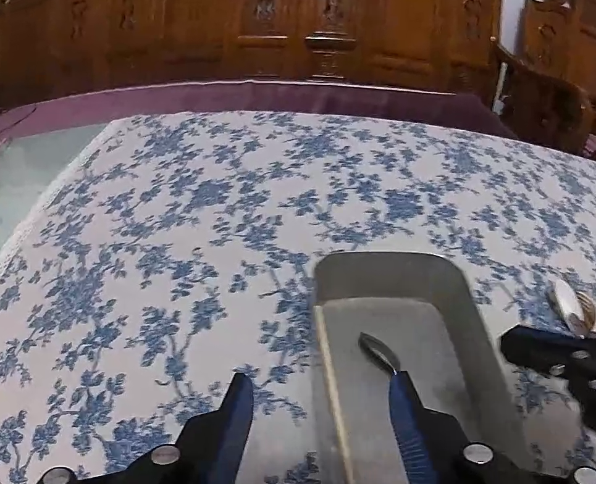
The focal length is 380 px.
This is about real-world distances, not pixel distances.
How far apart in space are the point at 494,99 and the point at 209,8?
3.315ft

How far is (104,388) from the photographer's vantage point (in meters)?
0.250

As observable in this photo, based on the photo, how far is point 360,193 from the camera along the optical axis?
0.458 m

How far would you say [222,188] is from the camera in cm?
45.7

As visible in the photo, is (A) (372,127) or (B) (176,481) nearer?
(B) (176,481)

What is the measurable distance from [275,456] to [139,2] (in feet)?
4.640

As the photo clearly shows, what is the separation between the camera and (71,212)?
1.378 ft

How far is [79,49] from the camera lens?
112.0cm

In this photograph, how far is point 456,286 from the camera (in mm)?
288

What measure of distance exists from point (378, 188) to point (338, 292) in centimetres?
19.9

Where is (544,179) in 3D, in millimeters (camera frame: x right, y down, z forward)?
(414, -118, 543)

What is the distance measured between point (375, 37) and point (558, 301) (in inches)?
43.40

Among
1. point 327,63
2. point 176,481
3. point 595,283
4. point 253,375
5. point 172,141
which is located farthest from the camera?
point 327,63

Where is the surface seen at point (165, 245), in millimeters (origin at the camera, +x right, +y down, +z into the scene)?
(-135, 1, 372)

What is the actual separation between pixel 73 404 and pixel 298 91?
1.026 meters

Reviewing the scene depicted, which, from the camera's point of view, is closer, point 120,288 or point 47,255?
point 120,288

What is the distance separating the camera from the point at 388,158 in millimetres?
533

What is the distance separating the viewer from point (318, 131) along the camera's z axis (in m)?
0.592

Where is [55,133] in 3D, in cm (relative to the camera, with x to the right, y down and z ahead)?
(-47.8, -22.7, 62.1)

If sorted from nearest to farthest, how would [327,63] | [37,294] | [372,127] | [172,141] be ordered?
1. [37,294]
2. [172,141]
3. [372,127]
4. [327,63]

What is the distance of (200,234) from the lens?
0.384m

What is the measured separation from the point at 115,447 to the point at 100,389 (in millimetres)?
51

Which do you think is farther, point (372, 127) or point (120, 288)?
point (372, 127)
